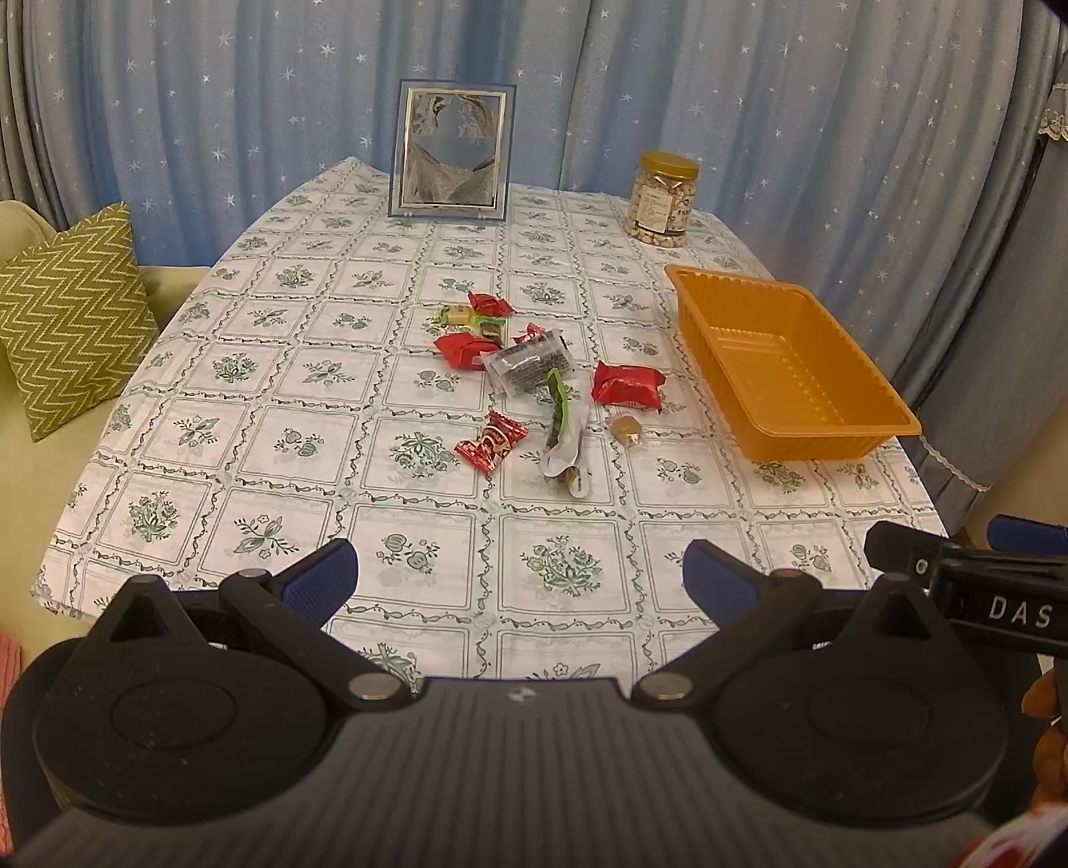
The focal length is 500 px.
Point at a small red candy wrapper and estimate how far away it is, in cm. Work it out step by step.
Location: (617, 384)
Edges: (593, 381), (657, 389)
Size in pixels = √((657 - 593)² + (389 - 381)²) = 64 px
True size ≈ 5.7 cm
Depth = focal length · true size / size in pixels = 500 · 5.7 / 64 = 44.5 cm
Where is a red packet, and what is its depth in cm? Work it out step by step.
Location: (487, 306)
Edges: (469, 302), (513, 308)
Size in pixels = √((513 - 469)² + (308 - 302)²) = 44 px
True size ≈ 4.8 cm
Depth = focal length · true size / size in pixels = 500 · 4.8 / 44 = 54.5 cm
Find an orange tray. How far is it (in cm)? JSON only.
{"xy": [799, 393], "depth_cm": 49.6}
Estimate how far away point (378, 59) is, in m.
0.73
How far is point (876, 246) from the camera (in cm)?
103.6
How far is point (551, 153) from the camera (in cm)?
85.4
